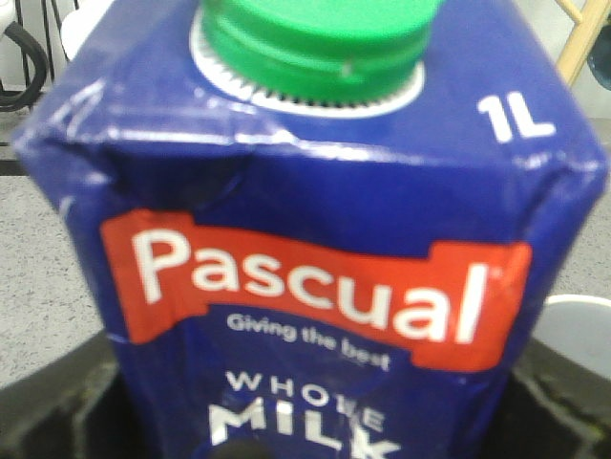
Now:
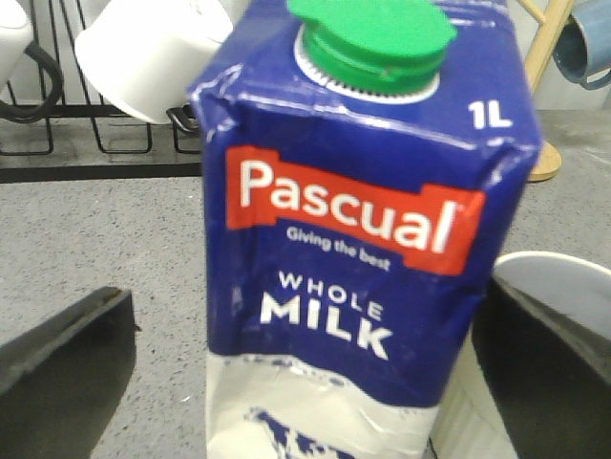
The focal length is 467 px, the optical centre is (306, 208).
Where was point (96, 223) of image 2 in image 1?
hidden
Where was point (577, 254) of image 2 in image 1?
[607, 282]
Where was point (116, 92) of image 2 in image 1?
hidden
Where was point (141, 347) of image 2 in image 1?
hidden
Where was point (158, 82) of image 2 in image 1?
hidden
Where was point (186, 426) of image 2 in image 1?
out of view
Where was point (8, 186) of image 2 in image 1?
out of view
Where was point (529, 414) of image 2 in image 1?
out of view
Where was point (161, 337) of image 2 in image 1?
hidden
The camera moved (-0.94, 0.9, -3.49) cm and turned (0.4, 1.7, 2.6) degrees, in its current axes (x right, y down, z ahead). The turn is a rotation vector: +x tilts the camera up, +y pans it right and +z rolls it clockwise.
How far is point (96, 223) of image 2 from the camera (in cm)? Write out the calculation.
Same point in image 1: hidden, so can't triangulate
Depth ≈ 35.5 cm
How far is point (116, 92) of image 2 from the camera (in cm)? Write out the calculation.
Same point in image 1: hidden, so can't triangulate
Depth ≈ 35.0 cm
